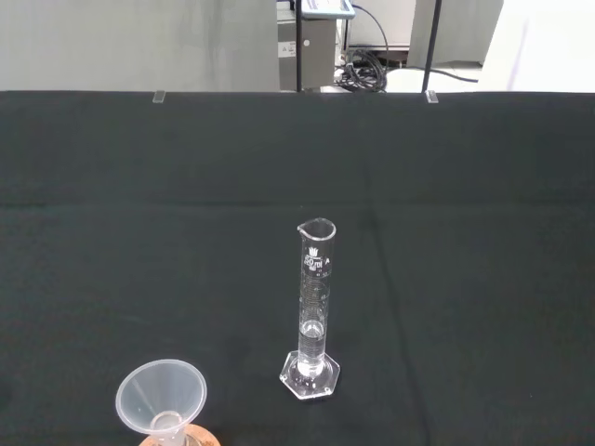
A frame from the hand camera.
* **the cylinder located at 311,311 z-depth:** 20.4 inches
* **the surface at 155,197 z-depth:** 31.5 inches
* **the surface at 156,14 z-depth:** 46.7 inches
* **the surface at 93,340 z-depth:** 24.0 inches
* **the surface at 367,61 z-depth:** 112.0 inches
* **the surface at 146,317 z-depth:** 25.0 inches
